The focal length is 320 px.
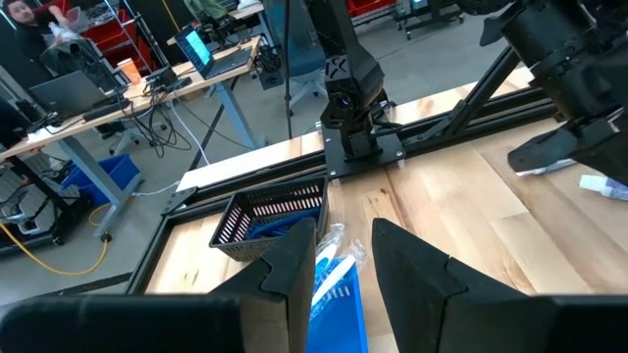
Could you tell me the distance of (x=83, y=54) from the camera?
204.0 centimetres

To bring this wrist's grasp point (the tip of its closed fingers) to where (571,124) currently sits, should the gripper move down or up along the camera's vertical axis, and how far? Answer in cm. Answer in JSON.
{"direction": "up", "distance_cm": 6.8}

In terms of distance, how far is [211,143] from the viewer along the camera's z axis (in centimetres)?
296.4

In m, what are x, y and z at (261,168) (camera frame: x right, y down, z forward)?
(-0.106, -0.021, 0.610)

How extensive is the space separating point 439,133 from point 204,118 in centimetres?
334.0

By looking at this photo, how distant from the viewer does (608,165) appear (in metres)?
0.28

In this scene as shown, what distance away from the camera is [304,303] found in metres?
0.08

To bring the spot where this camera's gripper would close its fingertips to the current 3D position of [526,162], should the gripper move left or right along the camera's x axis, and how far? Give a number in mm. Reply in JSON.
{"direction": "right", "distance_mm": 182}

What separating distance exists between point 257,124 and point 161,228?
247.7 centimetres

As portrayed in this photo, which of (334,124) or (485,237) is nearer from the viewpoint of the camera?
(485,237)

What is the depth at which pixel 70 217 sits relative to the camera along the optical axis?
98.57 inches

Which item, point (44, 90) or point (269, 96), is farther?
point (269, 96)

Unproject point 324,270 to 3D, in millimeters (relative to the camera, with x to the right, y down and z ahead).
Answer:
(8, 90, 314)

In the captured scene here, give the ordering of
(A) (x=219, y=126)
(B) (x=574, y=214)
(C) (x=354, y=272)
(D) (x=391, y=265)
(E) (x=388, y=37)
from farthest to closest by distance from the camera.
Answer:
(E) (x=388, y=37)
(A) (x=219, y=126)
(B) (x=574, y=214)
(C) (x=354, y=272)
(D) (x=391, y=265)

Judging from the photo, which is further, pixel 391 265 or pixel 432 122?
pixel 432 122

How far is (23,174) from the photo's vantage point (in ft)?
7.87

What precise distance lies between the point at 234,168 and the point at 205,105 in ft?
10.84

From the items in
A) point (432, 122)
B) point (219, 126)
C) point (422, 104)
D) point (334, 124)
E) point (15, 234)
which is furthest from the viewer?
point (219, 126)

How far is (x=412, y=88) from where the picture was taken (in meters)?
2.66

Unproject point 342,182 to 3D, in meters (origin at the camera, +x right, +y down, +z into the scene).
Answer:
(0.043, 0.006, 0.520)

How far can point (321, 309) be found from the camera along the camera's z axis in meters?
0.34

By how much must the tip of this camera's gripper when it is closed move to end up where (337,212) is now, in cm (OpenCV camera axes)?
(2.0, 3.0, 36.2)

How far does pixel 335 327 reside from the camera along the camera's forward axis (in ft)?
1.08

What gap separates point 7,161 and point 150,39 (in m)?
1.79

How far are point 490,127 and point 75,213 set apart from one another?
10.016 feet

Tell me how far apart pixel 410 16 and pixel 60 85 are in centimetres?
363.0

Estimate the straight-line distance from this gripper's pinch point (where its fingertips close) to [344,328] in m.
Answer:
0.25
